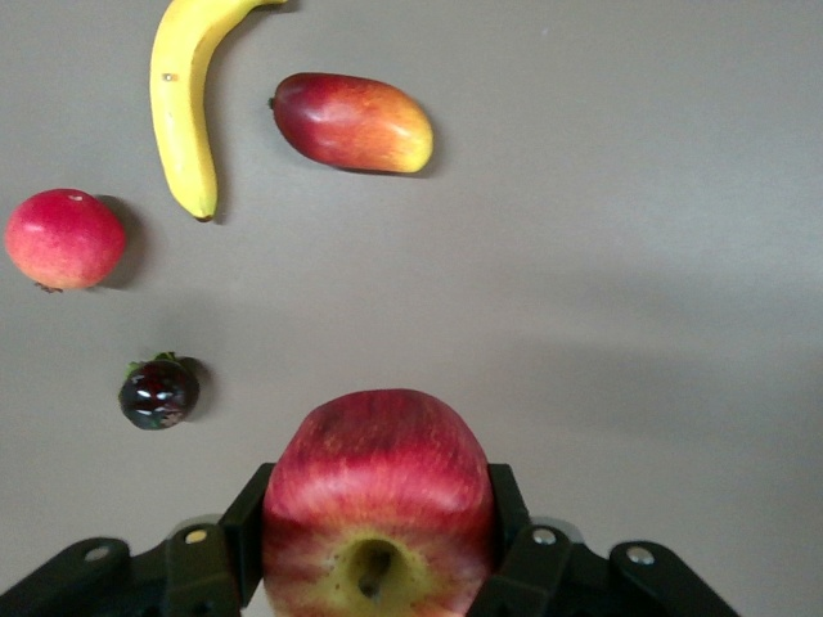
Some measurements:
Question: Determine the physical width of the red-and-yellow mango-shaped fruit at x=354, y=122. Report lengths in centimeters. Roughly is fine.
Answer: 6 centimeters

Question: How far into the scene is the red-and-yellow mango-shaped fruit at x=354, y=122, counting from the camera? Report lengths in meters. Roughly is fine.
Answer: 0.35 meters

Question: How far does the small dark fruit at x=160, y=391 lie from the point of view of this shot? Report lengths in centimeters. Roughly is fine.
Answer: 41 centimeters

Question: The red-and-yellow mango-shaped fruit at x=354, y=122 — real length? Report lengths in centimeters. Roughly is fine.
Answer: 12 centimeters

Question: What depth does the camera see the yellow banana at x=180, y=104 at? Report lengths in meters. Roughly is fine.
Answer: 0.37 meters

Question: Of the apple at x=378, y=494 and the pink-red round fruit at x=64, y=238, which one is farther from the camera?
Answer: The pink-red round fruit

